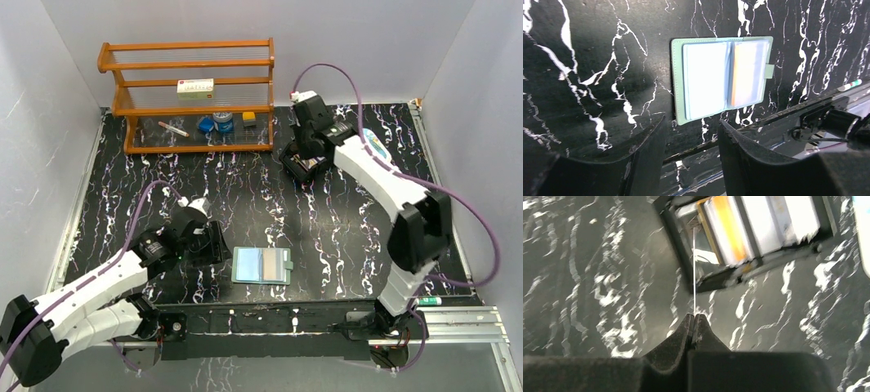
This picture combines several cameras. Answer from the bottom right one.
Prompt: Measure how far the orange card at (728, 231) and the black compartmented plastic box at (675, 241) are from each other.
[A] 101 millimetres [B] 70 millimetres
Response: B

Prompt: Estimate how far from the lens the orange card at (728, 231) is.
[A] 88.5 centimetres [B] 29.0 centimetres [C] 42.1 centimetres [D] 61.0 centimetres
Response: B

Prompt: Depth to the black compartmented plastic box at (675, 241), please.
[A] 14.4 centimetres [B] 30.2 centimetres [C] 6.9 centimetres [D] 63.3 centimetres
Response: B

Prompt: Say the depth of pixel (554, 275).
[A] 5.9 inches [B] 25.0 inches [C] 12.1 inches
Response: C

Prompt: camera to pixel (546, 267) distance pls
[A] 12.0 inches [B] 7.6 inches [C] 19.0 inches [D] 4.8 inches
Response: A

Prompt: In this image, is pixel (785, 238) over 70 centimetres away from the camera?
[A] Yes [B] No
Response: B

